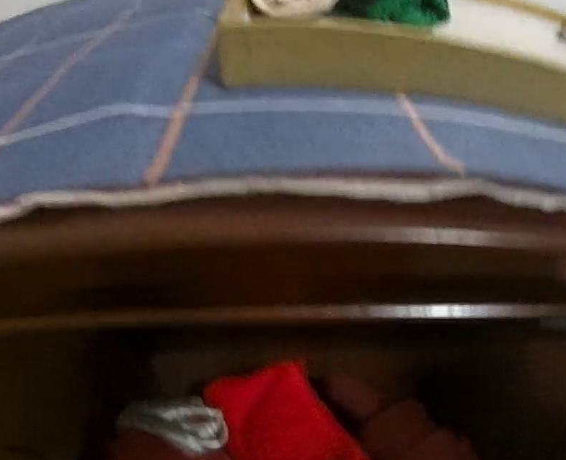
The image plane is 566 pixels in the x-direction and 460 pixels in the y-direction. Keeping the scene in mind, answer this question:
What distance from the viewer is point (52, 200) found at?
0.468 feet

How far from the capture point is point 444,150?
6.41 inches

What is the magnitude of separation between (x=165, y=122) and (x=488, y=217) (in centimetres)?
13.1

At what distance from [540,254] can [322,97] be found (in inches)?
4.42

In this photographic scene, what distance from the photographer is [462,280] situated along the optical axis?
13.5 cm

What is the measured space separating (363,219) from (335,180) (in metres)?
0.020

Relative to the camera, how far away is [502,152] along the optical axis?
0.548 ft

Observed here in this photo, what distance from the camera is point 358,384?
8.96 inches

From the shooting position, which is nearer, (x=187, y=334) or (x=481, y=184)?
(x=481, y=184)

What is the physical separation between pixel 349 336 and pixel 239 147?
0.142 metres

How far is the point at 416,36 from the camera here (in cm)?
17.4

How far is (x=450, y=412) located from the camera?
216 millimetres

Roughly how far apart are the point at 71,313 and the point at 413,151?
0.137 m

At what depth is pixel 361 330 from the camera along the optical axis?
257mm

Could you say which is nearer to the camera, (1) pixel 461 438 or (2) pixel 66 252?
(2) pixel 66 252

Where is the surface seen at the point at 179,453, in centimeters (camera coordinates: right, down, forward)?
(-4.6, 9.3, 16.7)

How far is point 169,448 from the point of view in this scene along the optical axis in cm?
16.9

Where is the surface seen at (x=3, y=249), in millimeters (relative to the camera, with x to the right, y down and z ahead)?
(-95, 1, 130)

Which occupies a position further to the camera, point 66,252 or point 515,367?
point 515,367

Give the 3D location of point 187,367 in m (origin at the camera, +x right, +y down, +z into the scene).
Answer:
(-0.054, 0.075, 0.235)

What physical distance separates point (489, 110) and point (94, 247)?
179 mm
